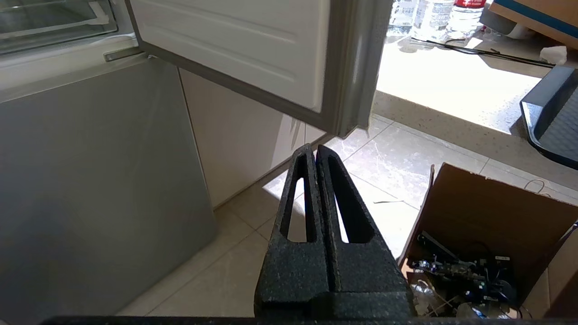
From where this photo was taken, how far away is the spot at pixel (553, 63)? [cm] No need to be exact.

53 cm

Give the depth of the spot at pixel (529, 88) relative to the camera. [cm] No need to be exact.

45 cm

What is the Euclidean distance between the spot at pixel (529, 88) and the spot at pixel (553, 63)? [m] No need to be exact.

0.14 m

